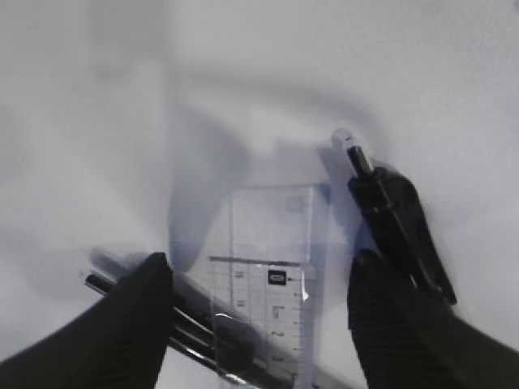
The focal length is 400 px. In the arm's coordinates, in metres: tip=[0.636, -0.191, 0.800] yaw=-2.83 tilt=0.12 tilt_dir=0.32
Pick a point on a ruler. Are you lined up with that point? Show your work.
Ruler: at (272, 268)
Going straight down, the gripper lands at: (257, 262)
Error right in the picture ≈ 0.005 m
Error up in the picture ≈ 0.007 m
Picture right, in the arm's axes = (cos(yaw), sin(yaw)) = (cos(-2.83), sin(-2.83)) = (-0.952, -0.307)
Picture up, in the arm's axes = (-sin(yaw), cos(yaw)) = (0.307, -0.952)
Move = error right × picture right + error up × picture up = 0.005 × (-0.952, -0.307) + 0.007 × (0.307, -0.952) = (-0.003, -0.008) m
Goal = tip + move = (0.636, -0.191) + (-0.003, -0.008) = (0.633, -0.199) m
Distance to move = √((-0.003)² + (-0.008)²) = 0.009 m
Lined up (within 0.02 m)? 0.009 < 0.02, so yes
